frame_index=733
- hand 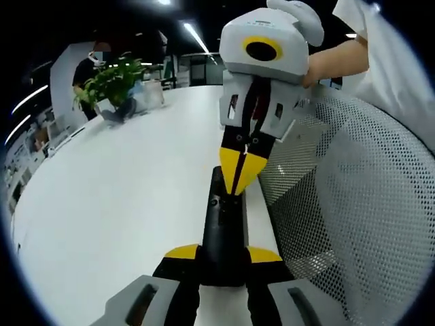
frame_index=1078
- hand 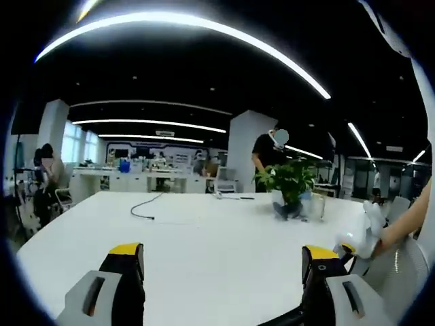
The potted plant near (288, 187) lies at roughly 75.8 centimeters from the camera.
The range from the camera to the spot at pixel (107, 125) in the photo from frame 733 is 47.3 centimeters.
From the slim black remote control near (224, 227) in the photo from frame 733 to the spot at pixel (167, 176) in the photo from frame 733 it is 13.1 centimeters.
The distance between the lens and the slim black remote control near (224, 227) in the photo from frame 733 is 12.6 centimeters.
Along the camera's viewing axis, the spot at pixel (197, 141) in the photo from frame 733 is 29.7 centimeters out.
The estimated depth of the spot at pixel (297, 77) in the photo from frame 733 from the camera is 9.4 centimeters.
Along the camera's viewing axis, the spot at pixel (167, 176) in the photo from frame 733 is 21.2 centimeters out.
